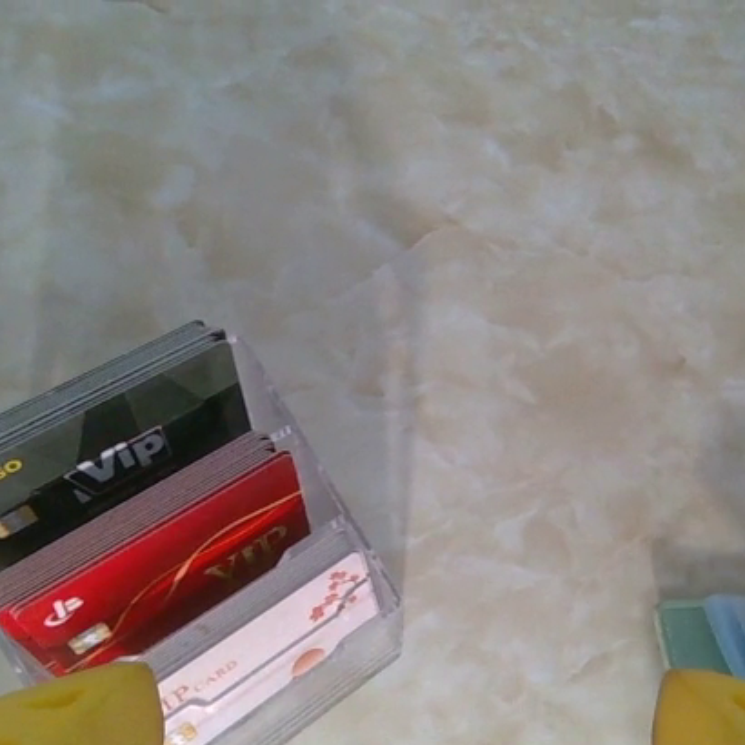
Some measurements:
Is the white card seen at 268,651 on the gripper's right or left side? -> I'd say left.
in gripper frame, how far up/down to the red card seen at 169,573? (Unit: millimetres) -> Go 55 millimetres down.
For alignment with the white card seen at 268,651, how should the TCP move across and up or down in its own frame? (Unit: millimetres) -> Shift 43 millimetres left and 84 millimetres down.
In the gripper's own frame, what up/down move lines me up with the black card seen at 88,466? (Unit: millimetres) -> It's 24 millimetres down.
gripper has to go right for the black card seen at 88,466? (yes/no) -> No
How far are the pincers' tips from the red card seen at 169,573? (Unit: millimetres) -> About 136 millimetres straight-line.
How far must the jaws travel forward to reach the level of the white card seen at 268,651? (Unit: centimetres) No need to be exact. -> Close to 10 centimetres.
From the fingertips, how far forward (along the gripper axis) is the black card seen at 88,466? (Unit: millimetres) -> 110 millimetres or so.
